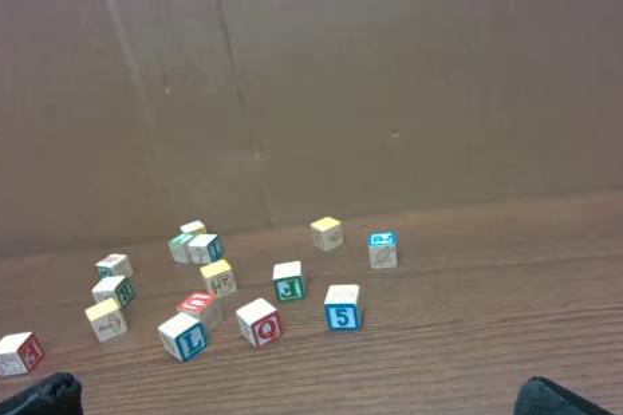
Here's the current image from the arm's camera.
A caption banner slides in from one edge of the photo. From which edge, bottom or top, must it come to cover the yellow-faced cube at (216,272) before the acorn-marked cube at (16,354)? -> top
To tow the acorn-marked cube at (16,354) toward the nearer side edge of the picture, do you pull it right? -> no
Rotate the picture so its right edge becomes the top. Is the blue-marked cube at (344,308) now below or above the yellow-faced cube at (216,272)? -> above
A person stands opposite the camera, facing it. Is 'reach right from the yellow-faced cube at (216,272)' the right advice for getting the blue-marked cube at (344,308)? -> no
